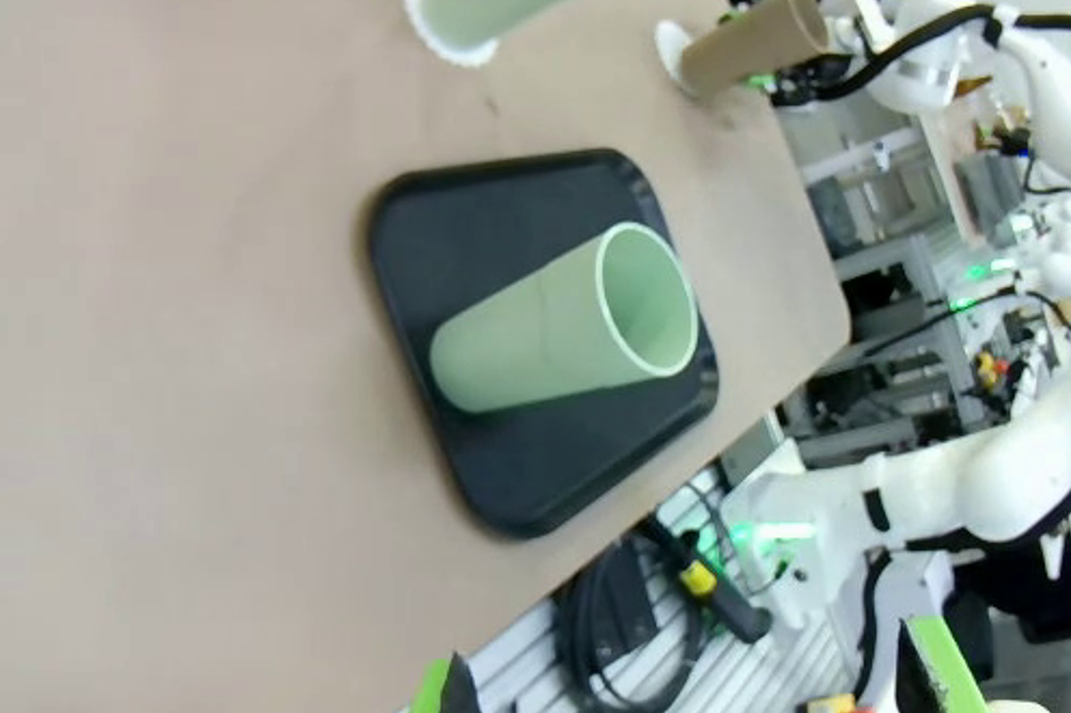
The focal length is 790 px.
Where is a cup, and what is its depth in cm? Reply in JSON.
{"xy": [601, 316], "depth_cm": 39.4}
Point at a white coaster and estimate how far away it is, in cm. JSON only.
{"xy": [467, 57], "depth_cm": 59.7}
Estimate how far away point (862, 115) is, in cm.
370.4
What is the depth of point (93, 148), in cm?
34.0
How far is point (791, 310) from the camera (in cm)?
94.0
